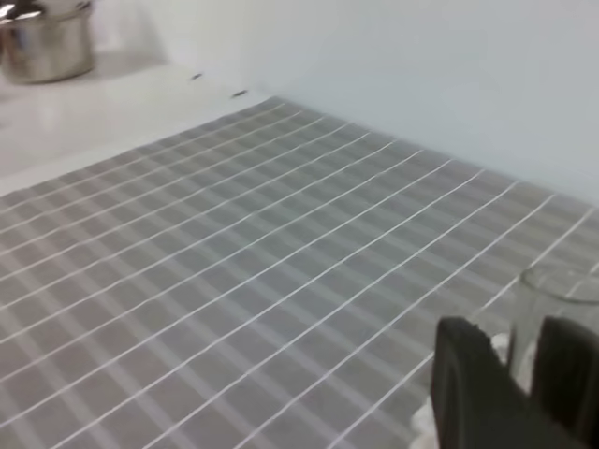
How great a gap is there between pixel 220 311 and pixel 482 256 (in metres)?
0.28

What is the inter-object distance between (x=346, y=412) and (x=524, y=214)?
36.0 centimetres

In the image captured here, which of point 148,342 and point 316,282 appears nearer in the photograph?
point 148,342

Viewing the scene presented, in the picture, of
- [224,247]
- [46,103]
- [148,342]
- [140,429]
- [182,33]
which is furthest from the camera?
[182,33]

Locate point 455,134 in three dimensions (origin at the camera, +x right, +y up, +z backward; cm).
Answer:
(22.4, 14.3, -77.1)

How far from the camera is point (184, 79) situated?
1147mm

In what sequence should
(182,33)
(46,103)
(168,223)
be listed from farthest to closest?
(182,33) → (46,103) → (168,223)

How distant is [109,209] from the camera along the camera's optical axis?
0.69 meters

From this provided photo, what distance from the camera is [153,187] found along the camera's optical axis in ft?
2.41

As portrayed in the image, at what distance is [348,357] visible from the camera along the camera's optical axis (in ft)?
1.56

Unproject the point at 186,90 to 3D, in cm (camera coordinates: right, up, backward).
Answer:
(-19.5, 28.6, -108.6)

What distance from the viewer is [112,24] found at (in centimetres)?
134.5

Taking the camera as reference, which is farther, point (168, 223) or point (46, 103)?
point (46, 103)

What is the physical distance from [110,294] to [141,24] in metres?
0.89

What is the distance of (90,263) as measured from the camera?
59.7cm

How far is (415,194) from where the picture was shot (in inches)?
27.71

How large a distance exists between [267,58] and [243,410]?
2.340 ft

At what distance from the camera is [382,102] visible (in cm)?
84.0

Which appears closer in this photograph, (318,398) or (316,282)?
(318,398)

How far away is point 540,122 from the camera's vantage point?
679mm

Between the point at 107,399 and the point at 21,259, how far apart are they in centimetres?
23.8

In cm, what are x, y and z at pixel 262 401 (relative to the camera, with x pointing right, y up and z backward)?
(-2.0, -12.4, -43.8)

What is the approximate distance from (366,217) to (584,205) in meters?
0.26
